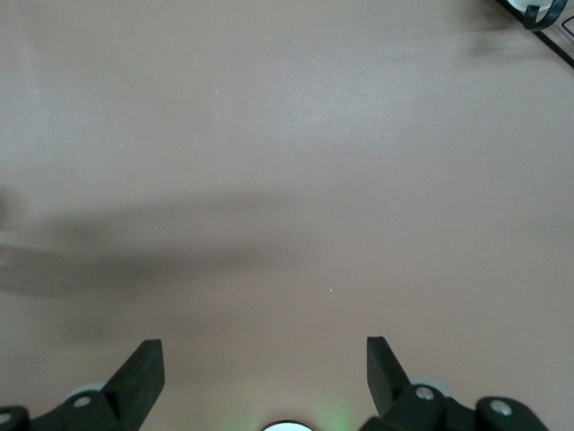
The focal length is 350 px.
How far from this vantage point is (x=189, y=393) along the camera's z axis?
0.683m

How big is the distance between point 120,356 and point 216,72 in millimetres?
553

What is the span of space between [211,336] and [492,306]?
0.535m

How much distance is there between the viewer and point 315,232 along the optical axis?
0.614 meters

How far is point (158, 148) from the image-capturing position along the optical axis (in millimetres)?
581

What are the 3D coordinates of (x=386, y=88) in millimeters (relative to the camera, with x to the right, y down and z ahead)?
(158, -209, 564)

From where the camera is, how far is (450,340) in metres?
0.663

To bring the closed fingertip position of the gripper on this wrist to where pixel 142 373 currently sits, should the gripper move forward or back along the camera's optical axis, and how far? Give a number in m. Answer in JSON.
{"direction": "back", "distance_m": 0.036}

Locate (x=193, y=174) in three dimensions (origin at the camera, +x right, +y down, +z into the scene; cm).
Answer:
(-16.3, -7.2, 59.1)

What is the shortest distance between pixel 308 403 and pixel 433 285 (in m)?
0.340

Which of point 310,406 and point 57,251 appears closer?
point 57,251

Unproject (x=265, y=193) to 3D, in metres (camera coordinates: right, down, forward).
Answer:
(-0.040, -0.040, 0.599)

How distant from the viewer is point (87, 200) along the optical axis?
1.962 ft

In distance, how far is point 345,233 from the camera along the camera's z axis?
616 mm

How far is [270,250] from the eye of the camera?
0.621 meters

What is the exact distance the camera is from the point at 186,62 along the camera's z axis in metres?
0.552

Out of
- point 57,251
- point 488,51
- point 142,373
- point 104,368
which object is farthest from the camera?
point 104,368

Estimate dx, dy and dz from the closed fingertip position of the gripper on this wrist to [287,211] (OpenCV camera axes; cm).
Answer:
(0.8, -6.9, 44.2)

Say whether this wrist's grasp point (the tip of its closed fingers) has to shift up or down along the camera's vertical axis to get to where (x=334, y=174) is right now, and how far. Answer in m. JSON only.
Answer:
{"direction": "up", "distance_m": 0.132}

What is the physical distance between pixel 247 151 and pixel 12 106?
15.37 inches

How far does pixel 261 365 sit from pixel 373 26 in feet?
2.064

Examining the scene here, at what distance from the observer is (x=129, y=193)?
0.596 metres

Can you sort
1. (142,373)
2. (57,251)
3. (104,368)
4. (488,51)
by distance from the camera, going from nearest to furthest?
(142,373)
(488,51)
(57,251)
(104,368)

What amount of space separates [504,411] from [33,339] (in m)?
0.802

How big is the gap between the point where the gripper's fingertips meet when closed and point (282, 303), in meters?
0.489

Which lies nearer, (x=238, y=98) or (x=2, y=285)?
(x=238, y=98)

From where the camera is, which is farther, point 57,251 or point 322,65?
point 57,251
